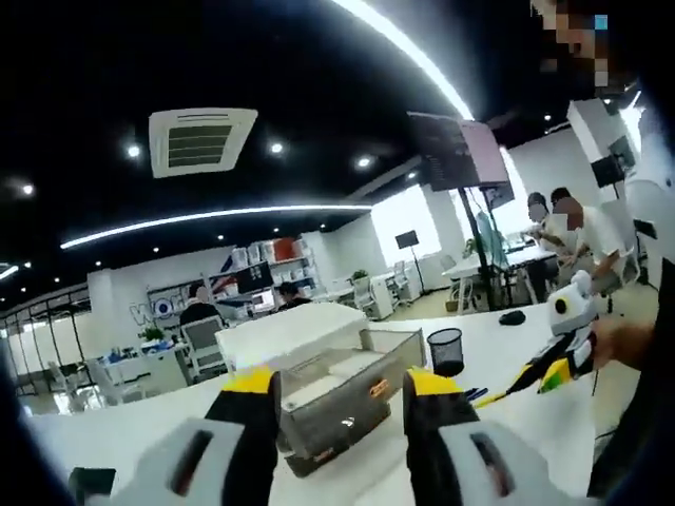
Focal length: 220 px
- i need the depth for point (308, 125)
(in feet)
= 7.5
- How far would I have to move to get from point (495, 408) to point (319, 163) in a straight line in feet?
= 12.1
- Which one is more in the foreground, point (495, 408) or point (319, 163)?
= point (495, 408)
- Tell me the distance from the viewpoint to point (315, 310). (in feet)
= 1.4
- What is the distance between point (308, 125) and point (315, 310), measured point to point in feet?
= 8.6
- Guess how far point (177, 293) is from the lens. (in feet)
= 13.2
